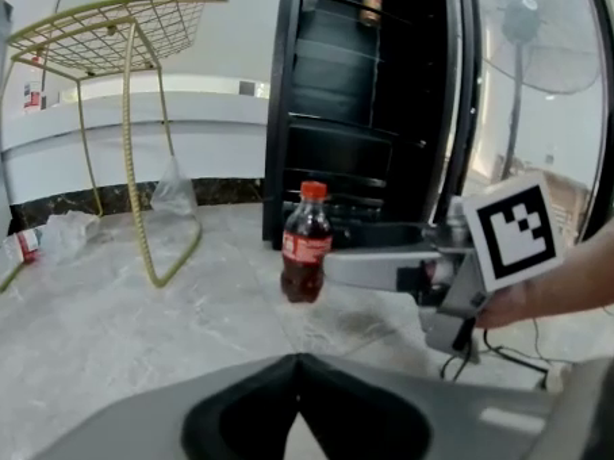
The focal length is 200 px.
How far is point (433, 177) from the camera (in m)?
0.38
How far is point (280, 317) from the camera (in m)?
0.26
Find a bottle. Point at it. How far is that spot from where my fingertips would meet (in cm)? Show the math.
Where the fingertips would meet: pixel (302, 346), depth ≈ 11.0 cm
Bottle: pixel (306, 244), depth ≈ 23.6 cm
Ahead = object depth - fingertip depth = 23.6 - 11.0 = 12.6 cm
Right of the fingertips ≈ 1.2 cm
Down from the fingertips ≈ -6.4 cm
Straight-line distance = √(ahead² + right² + down²) = √(12.6² + 1.2² + (-6.4)²) = 14.2 cm
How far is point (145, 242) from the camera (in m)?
0.26
